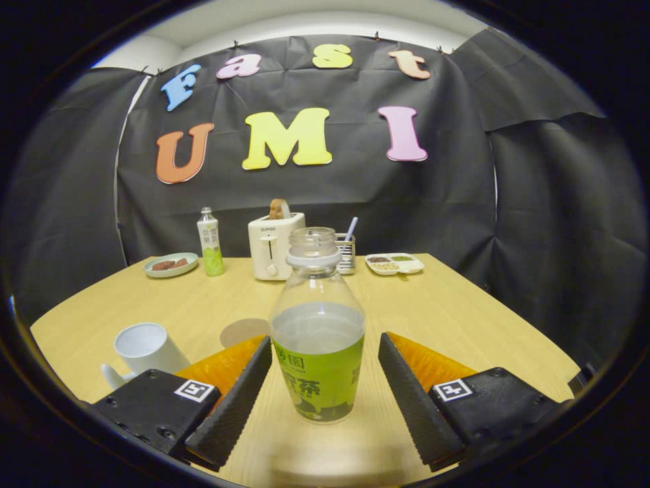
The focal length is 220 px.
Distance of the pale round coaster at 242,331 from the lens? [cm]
Somewhere near 31.0 cm.
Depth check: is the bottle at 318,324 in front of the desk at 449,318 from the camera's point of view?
yes
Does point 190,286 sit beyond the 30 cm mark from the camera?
yes
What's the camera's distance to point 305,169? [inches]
It's roughly 29.9 in from the lens.
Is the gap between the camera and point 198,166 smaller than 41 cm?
no
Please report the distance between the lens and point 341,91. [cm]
Point 341,91 sits about 71.2 cm away.
